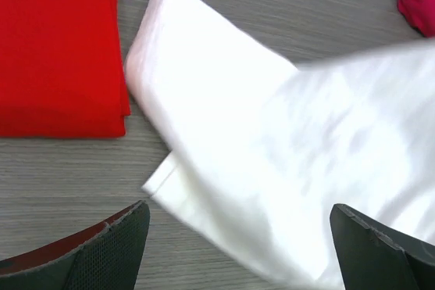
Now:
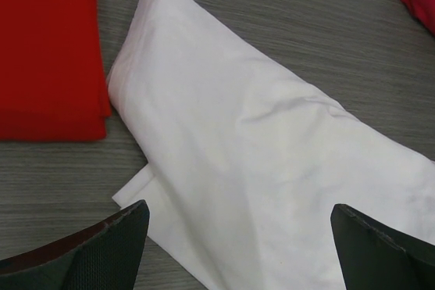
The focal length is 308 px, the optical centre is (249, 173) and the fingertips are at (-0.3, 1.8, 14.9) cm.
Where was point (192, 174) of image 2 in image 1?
[212, 163]
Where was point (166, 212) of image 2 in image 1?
[192, 197]
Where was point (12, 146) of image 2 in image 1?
[37, 143]
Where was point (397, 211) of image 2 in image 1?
[415, 197]
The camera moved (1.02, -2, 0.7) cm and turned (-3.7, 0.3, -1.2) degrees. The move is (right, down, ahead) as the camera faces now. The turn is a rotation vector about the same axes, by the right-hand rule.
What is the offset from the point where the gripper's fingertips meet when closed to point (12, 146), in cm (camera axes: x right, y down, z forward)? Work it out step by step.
In image 1: (37, 143)
Lens distortion: small
Without the rotation = (37, 143) rotated by (3.7, -0.3, 1.2) degrees = (34, 118)
Parallax in y = 118 - 146 = -28 px
Pixels from centre = 118 - 173 = -55 px
Depth = (focal length * move down - pixels from centre * move ahead) / parallax = (308 * (-2) - (-55) * 0.7) / (-28) = (-616 - (-38.5)) / (-28) = -577.5 / (-28) = 20.6 cm
Right of the camera: about -16.2 cm
Down from the camera: about -1.8 cm
Offset = (right, down, depth) - fingertips = (-16.2, -1.8, 20.6) - (-0.3, 1.8, 14.9) = (-15.9, -3.6, 5.7) cm
Is that point where the fingertips would close? no
